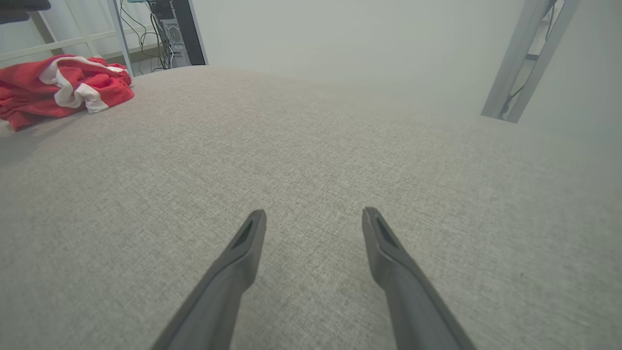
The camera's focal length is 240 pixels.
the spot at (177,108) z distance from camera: 10.3 inches
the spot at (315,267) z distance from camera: 4.3 inches
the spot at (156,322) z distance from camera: 3.8 inches
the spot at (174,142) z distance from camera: 7.9 inches
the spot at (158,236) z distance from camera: 5.0 inches
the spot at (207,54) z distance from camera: 35.8 inches
